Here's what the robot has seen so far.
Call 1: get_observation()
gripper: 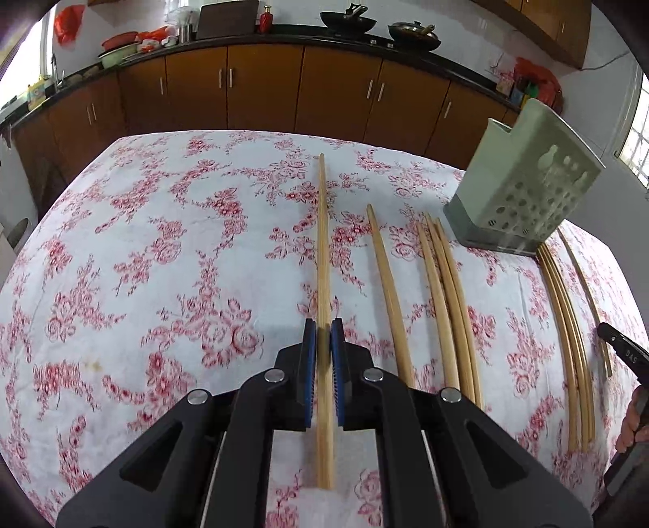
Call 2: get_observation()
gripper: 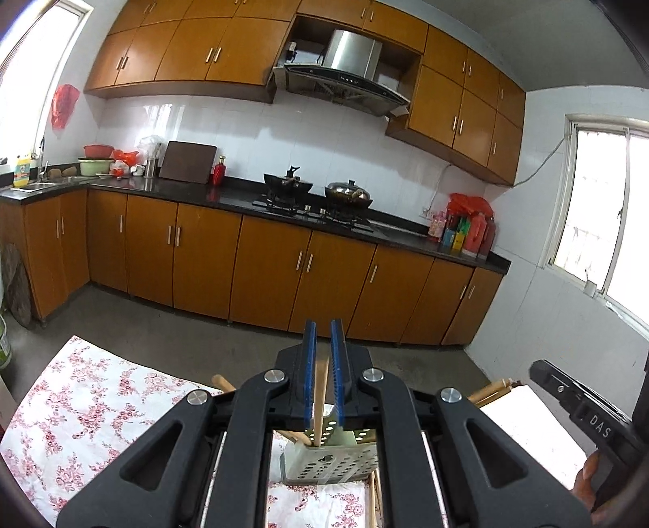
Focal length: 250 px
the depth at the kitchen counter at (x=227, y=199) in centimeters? 133.2 centimeters
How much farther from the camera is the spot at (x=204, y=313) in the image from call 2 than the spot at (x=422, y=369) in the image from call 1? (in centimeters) 129.8 centimeters
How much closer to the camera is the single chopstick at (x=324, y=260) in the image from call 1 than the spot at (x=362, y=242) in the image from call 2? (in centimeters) 122.3 centimeters
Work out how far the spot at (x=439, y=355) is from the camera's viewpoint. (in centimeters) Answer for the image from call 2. 176.2 centimeters
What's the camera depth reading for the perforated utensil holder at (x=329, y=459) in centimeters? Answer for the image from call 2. 20.8 centimeters
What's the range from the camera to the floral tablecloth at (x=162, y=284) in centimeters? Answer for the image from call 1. 13.1 centimeters
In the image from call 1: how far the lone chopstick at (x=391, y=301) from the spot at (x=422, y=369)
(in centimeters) 4.6 centimeters
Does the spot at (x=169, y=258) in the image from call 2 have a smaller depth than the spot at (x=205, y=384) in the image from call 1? no
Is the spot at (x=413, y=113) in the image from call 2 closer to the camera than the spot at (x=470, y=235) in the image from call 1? no
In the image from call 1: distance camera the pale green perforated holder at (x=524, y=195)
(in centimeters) 15.1 centimeters
